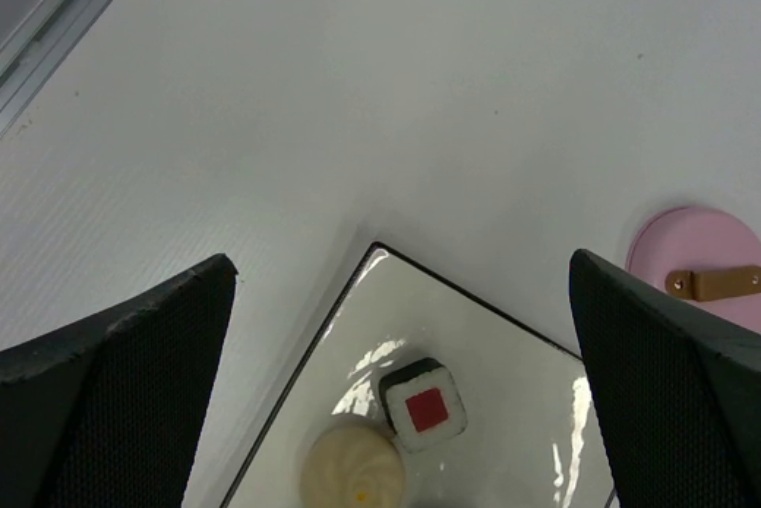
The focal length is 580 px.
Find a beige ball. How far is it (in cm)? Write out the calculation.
Location: (353, 482)
Endpoints: (304, 470), (403, 493)
Size in pixels = √((403 − 304)² + (493 − 470)²) = 102 px
Physical size ≈ 5.6 cm
Depth = focal length × physical size ÷ size in pixels = 580 × 5.6 ÷ 102 = 31.8 cm
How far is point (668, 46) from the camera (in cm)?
44.0
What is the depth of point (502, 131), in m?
0.399
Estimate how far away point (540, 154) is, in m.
0.403
